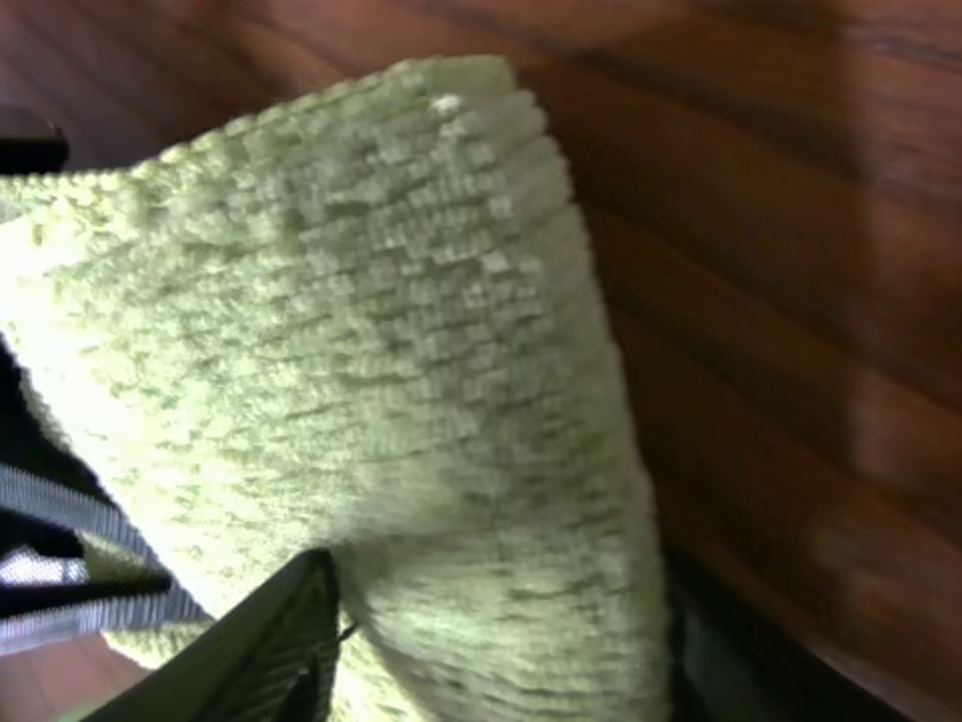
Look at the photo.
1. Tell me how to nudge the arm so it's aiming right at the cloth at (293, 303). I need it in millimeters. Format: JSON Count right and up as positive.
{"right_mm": -23, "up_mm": 45}
